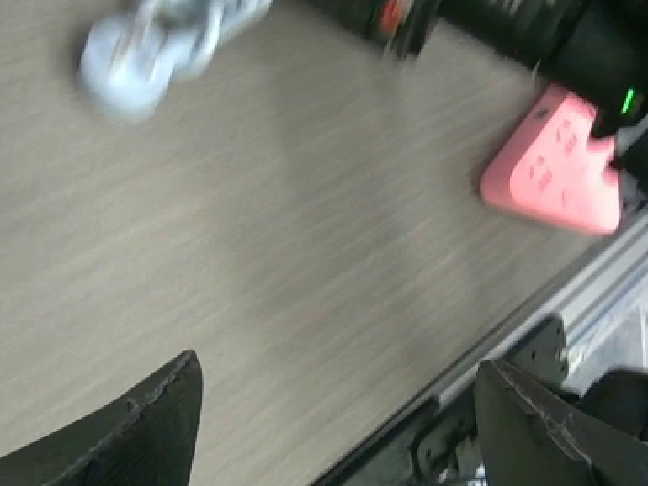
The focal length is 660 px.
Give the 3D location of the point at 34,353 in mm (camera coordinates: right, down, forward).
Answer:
(-129, 50, 299)

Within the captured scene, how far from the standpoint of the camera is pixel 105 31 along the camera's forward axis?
0.971ft

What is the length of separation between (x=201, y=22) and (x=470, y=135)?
0.770 feet

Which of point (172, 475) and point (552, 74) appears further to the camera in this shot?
point (552, 74)

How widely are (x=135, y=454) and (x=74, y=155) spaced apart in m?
0.228

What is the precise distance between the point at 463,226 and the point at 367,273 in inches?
3.90

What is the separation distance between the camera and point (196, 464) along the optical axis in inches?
14.20

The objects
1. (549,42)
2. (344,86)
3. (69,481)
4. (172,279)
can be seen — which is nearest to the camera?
(69,481)

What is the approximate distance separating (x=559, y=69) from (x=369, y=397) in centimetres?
24.5

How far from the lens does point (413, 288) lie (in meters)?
0.456

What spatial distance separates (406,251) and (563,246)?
20.3 centimetres

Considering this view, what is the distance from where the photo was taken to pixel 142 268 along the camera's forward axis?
328mm

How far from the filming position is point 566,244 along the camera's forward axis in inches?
22.91

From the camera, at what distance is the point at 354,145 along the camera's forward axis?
1.332 ft

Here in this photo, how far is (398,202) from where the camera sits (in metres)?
0.437

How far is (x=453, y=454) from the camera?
49.6 centimetres

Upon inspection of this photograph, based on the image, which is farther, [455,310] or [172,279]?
[455,310]

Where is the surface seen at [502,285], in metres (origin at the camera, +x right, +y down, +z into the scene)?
(0.144, 0.034, 0.526)

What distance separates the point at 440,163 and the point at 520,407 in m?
0.363

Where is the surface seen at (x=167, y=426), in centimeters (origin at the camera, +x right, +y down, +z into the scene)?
(-2.8, 3.3, 11.9)

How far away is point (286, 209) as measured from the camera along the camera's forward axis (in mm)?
380

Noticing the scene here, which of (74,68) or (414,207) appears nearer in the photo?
(74,68)

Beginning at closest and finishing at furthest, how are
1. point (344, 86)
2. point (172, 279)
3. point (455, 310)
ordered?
point (172, 279)
point (344, 86)
point (455, 310)
